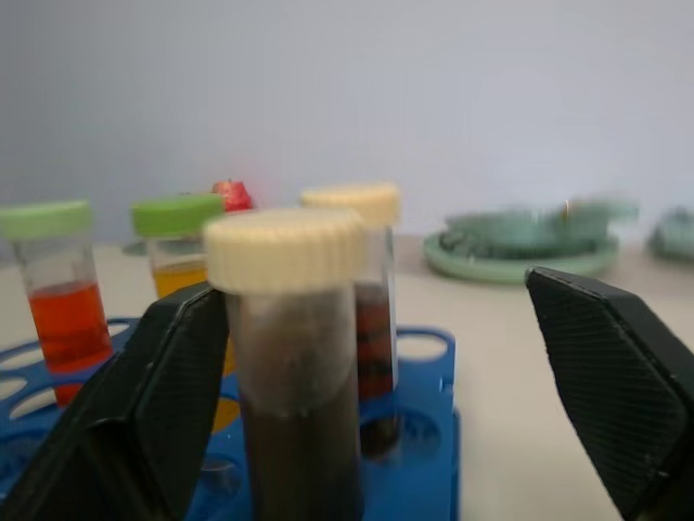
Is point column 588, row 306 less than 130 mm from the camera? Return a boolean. true
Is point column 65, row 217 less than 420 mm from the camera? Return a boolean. true
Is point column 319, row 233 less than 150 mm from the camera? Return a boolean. true
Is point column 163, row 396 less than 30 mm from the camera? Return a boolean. false
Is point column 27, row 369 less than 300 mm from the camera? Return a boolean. true
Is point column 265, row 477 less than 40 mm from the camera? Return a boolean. false
